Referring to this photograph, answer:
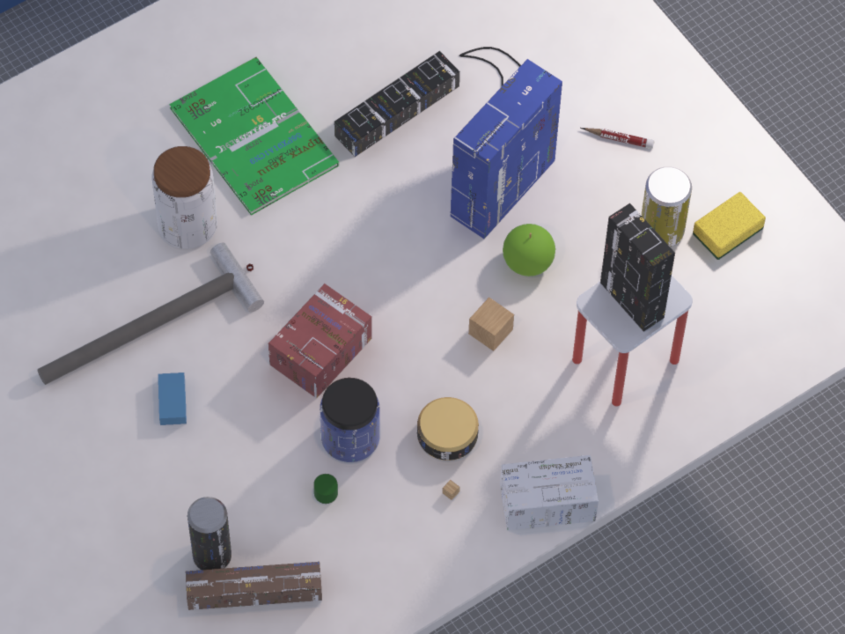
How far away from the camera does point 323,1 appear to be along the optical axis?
4434 millimetres

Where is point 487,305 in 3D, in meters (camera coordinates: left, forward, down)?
(-0.091, 4.126, -0.017)

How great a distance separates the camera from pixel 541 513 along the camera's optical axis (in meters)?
3.97

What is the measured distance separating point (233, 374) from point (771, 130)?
1475mm

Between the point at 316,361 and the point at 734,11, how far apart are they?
1.60m

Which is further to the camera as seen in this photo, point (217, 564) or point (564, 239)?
point (564, 239)

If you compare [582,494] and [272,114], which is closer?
[582,494]

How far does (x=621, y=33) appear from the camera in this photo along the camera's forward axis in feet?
14.48

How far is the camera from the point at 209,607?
12.914ft

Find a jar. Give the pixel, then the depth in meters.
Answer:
[184,197], 4.096 meters

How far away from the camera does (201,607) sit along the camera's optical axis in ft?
12.91

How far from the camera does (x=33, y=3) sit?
17.507 ft

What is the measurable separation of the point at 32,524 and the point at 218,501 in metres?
0.29

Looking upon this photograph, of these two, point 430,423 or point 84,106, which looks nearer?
point 430,423

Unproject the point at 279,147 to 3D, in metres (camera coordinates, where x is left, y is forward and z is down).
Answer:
(0.210, 4.291, -0.248)

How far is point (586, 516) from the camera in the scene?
3995 millimetres

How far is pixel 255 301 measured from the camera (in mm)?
4146

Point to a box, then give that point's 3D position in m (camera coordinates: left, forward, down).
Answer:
(253, 586), at (0.226, 3.918, 0.360)

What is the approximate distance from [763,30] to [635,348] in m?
1.51
